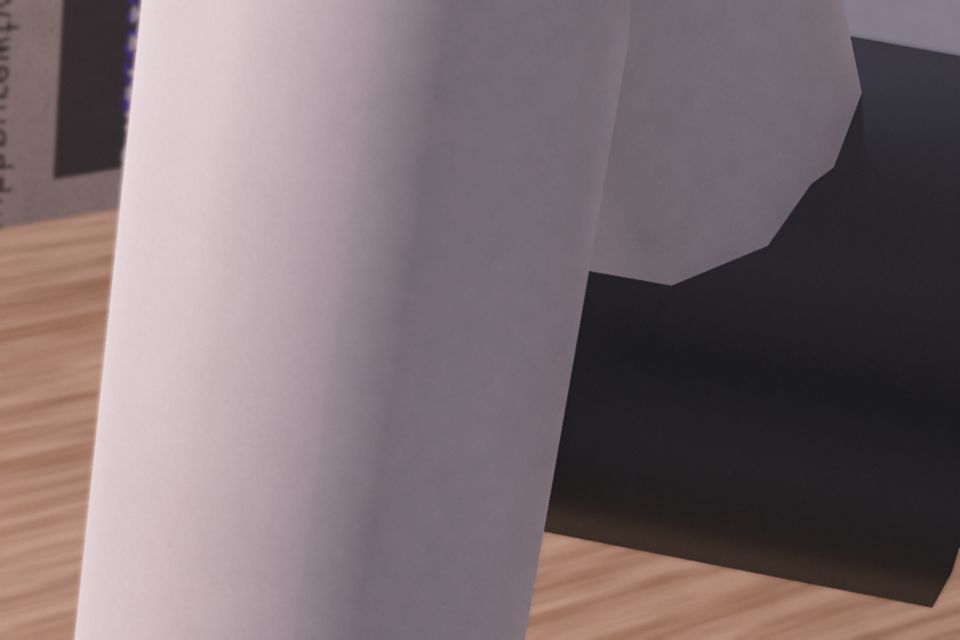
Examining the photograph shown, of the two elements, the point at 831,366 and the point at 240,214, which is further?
the point at 831,366

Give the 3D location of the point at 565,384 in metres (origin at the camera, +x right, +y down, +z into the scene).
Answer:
(0.013, 0.010, 0.402)

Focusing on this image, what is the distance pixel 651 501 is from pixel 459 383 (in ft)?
0.20

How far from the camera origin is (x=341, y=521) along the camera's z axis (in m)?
0.38

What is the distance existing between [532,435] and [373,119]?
60 mm

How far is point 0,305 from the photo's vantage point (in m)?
1.33

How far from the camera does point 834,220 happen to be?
16.27 inches

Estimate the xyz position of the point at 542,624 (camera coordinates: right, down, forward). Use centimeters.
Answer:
(2.7, 13.1, 115.6)

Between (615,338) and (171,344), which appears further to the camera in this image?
(615,338)

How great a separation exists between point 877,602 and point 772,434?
805 millimetres

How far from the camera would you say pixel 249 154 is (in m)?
0.37

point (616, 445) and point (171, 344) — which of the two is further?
point (616, 445)

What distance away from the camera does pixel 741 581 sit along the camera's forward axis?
1204mm

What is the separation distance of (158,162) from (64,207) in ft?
3.46

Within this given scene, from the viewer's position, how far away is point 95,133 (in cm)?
140.7

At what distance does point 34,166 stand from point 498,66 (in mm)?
1060

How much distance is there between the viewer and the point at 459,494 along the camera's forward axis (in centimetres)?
38.9

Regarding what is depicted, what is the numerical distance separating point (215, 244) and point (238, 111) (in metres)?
0.02

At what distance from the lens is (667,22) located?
384 millimetres

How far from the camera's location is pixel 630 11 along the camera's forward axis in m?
0.38

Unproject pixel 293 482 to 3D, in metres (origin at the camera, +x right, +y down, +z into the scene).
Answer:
(-0.026, 0.023, 0.382)
